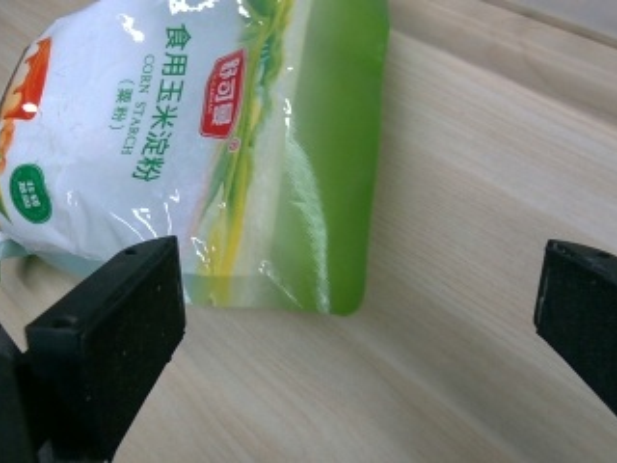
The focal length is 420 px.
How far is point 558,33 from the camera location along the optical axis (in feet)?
0.579

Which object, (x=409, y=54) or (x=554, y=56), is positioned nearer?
(x=554, y=56)

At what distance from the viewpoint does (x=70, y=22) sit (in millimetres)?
190

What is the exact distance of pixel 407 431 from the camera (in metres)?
0.152

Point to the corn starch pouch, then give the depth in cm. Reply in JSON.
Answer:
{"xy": [176, 145], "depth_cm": 16.5}

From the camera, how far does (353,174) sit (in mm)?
138

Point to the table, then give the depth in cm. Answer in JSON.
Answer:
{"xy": [540, 145], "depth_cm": 16.5}

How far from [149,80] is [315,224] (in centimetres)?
10.4

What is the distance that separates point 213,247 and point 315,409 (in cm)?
7.7

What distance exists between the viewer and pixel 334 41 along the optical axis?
15.4cm

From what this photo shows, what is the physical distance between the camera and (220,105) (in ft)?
0.532

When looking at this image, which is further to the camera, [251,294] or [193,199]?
[193,199]

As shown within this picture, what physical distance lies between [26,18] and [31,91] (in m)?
0.171

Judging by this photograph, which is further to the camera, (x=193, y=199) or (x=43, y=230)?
(x=43, y=230)

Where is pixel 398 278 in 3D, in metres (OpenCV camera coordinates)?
(0.036, 0.019, 0.169)

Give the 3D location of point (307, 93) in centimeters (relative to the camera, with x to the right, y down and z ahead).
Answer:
(0.0, -4.8, 14.5)

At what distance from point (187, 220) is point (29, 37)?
251 millimetres

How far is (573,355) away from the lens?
0.083 meters

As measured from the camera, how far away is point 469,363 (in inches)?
5.98
